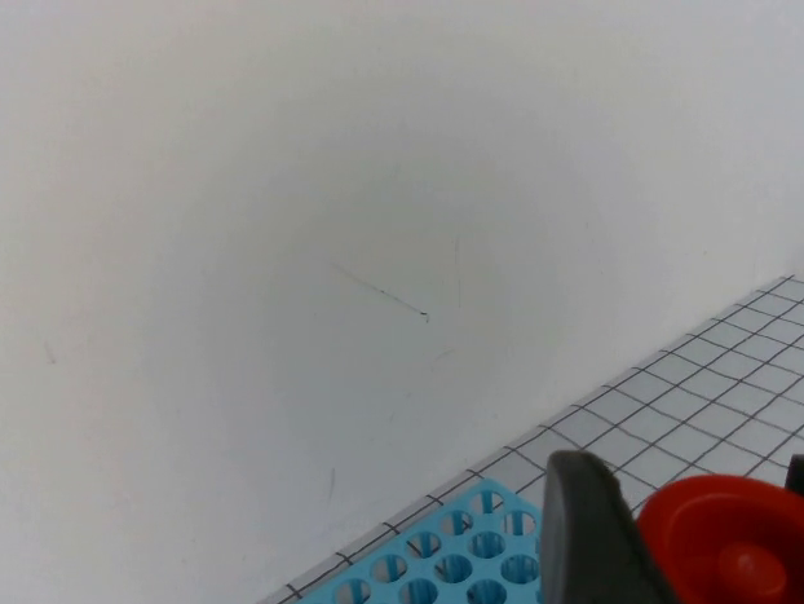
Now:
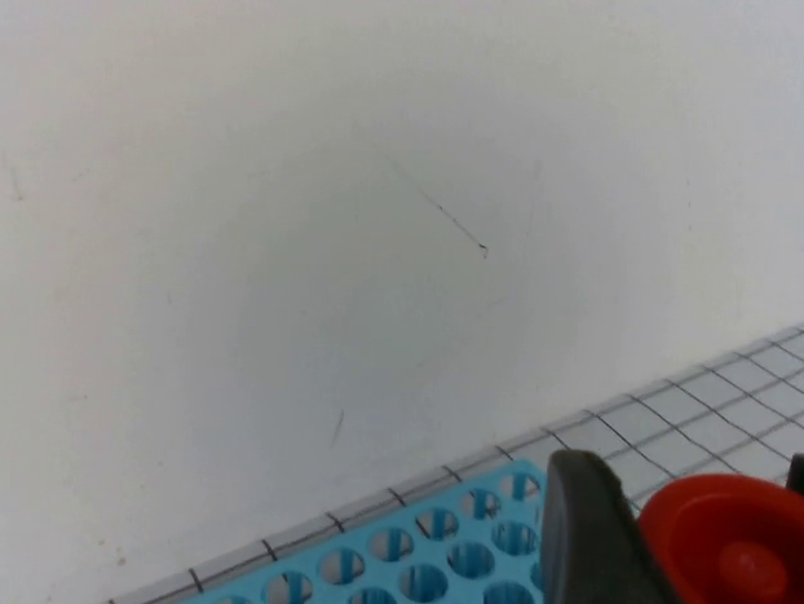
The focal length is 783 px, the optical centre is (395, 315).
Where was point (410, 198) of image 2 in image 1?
[354, 292]
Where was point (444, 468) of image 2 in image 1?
[428, 497]
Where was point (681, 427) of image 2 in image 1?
[621, 425]
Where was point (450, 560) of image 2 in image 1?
[440, 571]
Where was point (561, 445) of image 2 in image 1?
[522, 459]
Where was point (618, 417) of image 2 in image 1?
[567, 425]
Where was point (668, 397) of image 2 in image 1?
[608, 400]
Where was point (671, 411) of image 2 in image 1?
[612, 412]
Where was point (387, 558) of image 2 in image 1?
[388, 579]
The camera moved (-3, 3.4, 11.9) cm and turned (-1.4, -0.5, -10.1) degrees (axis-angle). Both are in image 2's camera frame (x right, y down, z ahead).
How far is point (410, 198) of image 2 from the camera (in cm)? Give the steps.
Match in image 1: (354, 292)
Lens distortion: small
Corrected for the turn = (354, 292) rotated by (1.4, 0.5, 10.1) degrees = (367, 267)
Disparity in y = 267 - 198 = 69 px
Pixels from centre = 267 - 315 = -48 px
Depth = (focal length * move down - pixels from centre * move ahead) / disparity = (783 * 3.4 - (-48) * 11.9) / 69 = (2662.2 - (-571.2)) / 69 = 3233.4 / 69 = 46.9 cm
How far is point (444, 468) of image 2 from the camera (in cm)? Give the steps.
Match in image 1: (428, 497)
Lens distortion: small
Corrected for the turn = (428, 497) rotated by (1.4, 0.5, 10.1) degrees = (404, 481)
Disparity in x = 404 - 444 = -40 px
Pixels from centre = 404 - 395 = 9 px
Depth = (focal length * move right - pixels from centre * move ahead) / disparity = (783 * (-3) - 9 * 11.9) / (-40) = (-2349 - 107.1) / (-40) = -2456.1 / (-40) = 61.4 cm
